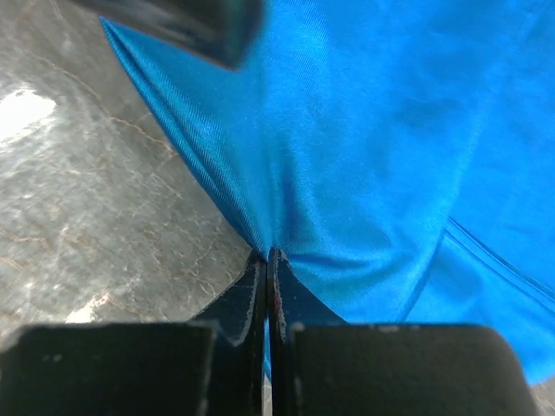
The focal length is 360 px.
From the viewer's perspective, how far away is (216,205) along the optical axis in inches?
5.68

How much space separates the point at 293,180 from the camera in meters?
0.151

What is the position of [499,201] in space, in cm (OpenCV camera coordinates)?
(12.0, -0.3, 19.6)

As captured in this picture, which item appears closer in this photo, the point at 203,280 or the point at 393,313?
the point at 203,280

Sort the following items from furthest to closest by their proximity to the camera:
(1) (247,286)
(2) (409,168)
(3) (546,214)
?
(3) (546,214) > (2) (409,168) > (1) (247,286)

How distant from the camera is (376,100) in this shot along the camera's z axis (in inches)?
6.29

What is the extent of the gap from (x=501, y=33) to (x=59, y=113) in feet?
0.643

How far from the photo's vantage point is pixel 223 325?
7.5 centimetres

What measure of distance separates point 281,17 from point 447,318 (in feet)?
0.534

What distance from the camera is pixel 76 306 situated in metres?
0.132

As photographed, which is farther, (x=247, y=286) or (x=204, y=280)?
(x=204, y=280)

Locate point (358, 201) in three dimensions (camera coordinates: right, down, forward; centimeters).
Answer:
(3.6, -0.3, 16.2)

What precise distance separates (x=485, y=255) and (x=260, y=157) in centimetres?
13.6

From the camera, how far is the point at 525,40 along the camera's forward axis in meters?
0.181

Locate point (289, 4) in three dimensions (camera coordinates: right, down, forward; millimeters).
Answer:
(4, -79, 139)

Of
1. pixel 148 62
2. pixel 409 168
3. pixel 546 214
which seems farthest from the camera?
pixel 546 214

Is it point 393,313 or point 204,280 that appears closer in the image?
point 204,280

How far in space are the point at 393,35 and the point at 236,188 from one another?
3.79 inches

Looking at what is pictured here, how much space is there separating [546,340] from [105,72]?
26.3cm

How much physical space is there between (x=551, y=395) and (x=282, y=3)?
289mm

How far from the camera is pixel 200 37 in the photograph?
5.7cm

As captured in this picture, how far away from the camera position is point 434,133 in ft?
0.556

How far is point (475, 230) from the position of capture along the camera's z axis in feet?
0.632
